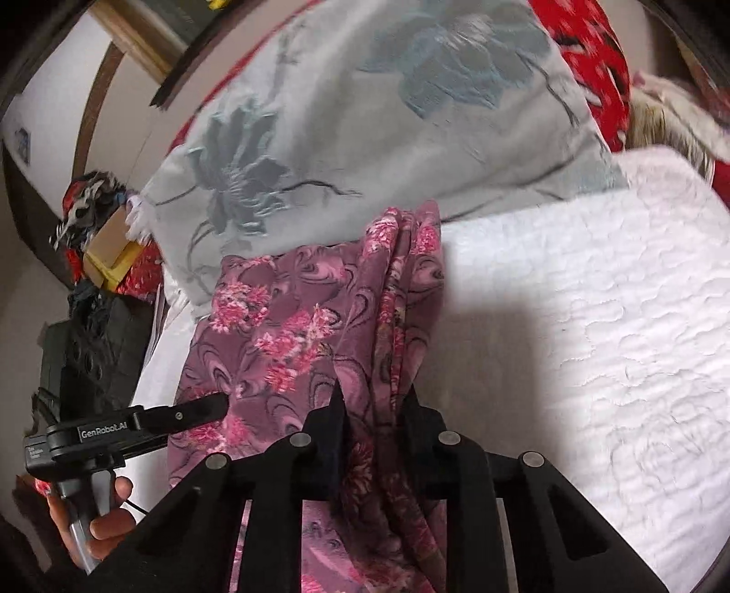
what is distance of the surface at (476,334) to the camera
Answer: ~17.0 cm
I'm trying to tell which is farther from the camera, the surface at (374,483) or the surface at (190,108).
Answer: the surface at (190,108)
Find the difference in distance from the camera, the surface at (164,368) versus the surface at (227,361).
Answer: ~27.3 cm
How far does the surface at (586,221) lie from the point of view of this shot?
Answer: ~16.0 cm
